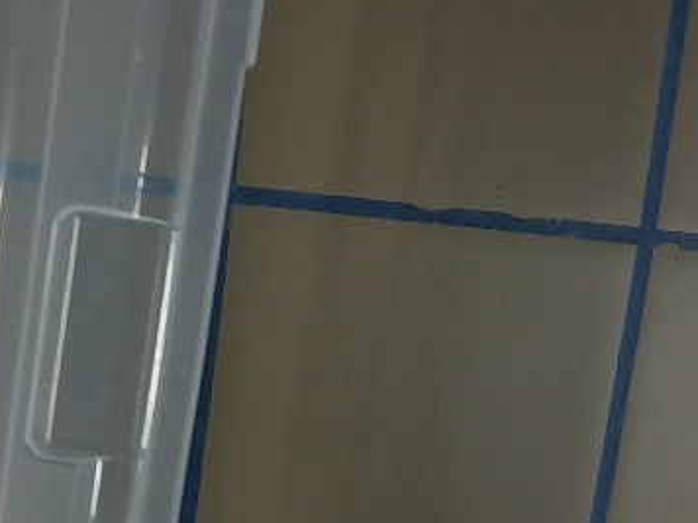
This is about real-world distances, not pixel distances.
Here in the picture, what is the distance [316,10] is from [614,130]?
0.580 feet

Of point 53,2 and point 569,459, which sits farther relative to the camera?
point 569,459

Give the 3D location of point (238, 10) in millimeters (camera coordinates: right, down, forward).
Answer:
(-36, -81, 291)

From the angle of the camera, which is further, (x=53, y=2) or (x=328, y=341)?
(x=328, y=341)

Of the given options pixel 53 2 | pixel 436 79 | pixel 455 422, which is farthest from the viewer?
pixel 455 422

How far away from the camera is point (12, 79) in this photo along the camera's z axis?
1.498 ft

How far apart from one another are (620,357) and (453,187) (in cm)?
14.0

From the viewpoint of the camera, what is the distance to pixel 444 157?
50.2 centimetres

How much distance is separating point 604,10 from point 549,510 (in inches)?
11.18

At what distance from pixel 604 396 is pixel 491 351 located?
0.242ft

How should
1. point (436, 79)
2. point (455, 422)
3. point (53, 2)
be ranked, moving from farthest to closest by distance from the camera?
point (455, 422), point (436, 79), point (53, 2)

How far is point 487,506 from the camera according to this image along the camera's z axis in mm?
538

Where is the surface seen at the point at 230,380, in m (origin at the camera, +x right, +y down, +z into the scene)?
(-0.066, 0.066, 0.501)

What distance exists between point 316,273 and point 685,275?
21.1 centimetres

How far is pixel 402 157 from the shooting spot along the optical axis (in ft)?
1.635

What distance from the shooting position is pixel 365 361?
51.2 cm

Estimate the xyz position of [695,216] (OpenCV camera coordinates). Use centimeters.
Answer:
(19.3, -2.5, 53.3)

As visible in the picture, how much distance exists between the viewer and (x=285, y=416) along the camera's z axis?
509 mm

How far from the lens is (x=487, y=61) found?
499mm

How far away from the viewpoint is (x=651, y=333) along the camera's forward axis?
1.769ft

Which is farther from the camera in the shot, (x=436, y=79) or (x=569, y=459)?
(x=569, y=459)

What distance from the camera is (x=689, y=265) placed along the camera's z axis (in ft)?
1.761

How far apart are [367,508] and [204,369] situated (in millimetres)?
125
